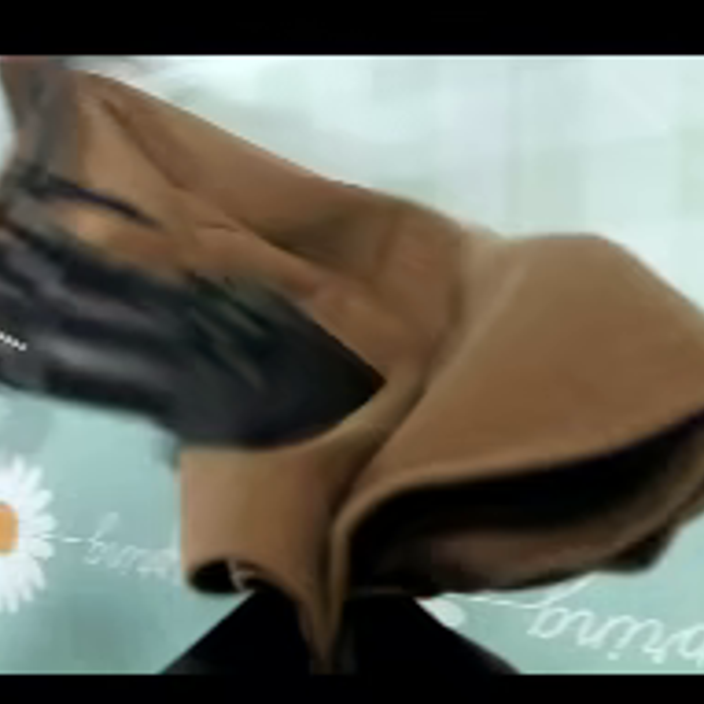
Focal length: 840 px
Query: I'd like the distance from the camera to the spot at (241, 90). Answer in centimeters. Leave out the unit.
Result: 51.2
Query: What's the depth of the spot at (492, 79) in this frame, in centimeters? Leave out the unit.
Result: 42.8
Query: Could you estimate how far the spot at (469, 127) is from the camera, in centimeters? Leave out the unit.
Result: 43.3
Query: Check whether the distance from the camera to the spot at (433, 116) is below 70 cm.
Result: Yep
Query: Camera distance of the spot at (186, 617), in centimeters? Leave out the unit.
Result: 49.5
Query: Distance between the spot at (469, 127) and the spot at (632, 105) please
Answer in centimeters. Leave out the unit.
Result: 7.8
